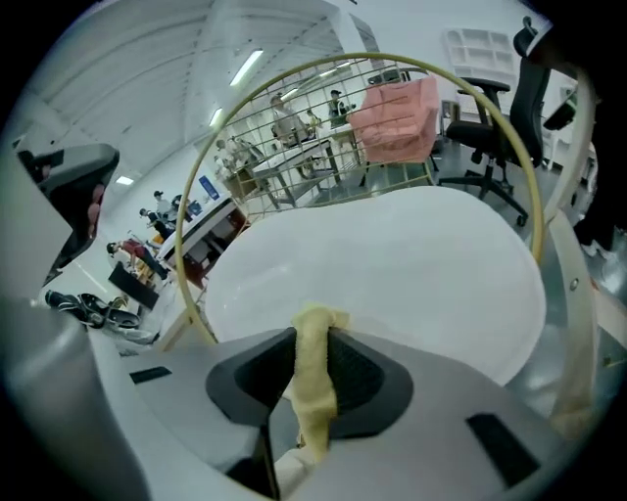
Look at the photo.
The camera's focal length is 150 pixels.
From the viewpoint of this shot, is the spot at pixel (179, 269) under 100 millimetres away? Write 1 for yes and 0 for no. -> 0
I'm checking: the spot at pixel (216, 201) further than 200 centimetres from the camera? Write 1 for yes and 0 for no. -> 0
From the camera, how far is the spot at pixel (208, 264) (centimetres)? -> 103.3 centimetres
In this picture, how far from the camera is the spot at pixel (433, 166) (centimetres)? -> 104.6 centimetres
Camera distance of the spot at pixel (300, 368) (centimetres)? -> 9.1 centimetres
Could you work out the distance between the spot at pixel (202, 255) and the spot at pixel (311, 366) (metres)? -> 1.379 metres
